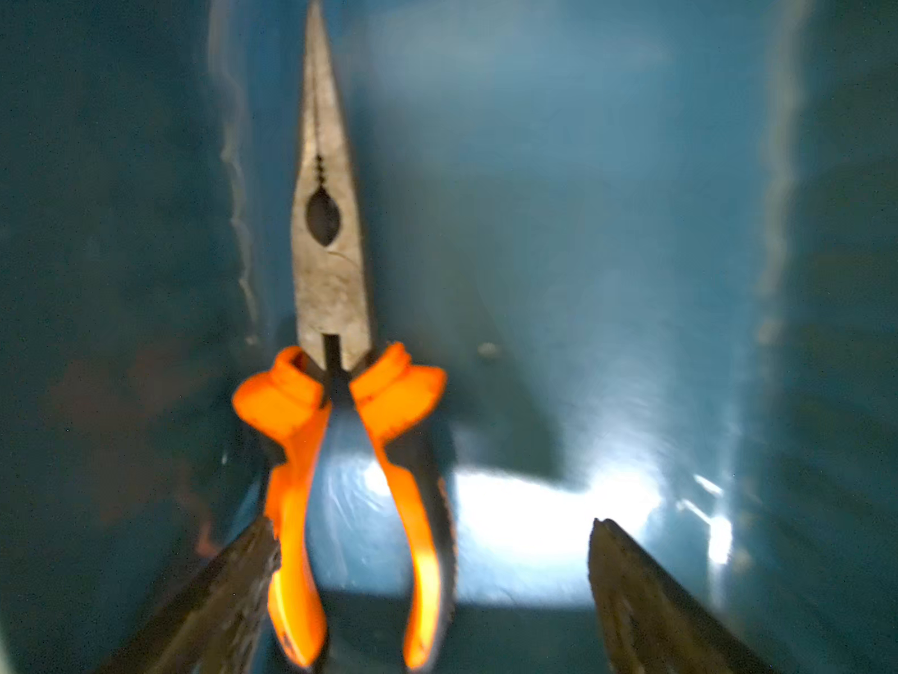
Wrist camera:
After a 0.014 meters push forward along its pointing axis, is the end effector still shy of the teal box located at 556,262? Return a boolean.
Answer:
True
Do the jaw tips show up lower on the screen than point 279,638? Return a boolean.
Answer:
False
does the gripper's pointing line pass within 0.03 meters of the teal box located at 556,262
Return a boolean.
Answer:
False
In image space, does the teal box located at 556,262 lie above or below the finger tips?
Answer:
Above
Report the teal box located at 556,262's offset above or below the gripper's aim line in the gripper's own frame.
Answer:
Up 0.057 meters
